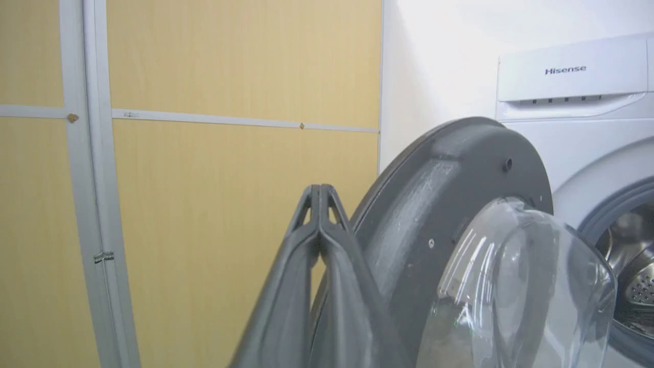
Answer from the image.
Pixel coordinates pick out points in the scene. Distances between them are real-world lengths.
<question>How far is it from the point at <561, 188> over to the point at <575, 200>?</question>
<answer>2.7 cm.</answer>
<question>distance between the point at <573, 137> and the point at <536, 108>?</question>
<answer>7.4 cm.</answer>
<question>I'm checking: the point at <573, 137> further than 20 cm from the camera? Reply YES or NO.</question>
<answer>YES.</answer>
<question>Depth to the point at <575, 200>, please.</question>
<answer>39.3 cm.</answer>
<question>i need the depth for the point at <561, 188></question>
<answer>40.5 cm.</answer>
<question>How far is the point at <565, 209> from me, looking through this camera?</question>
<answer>40.1 cm.</answer>
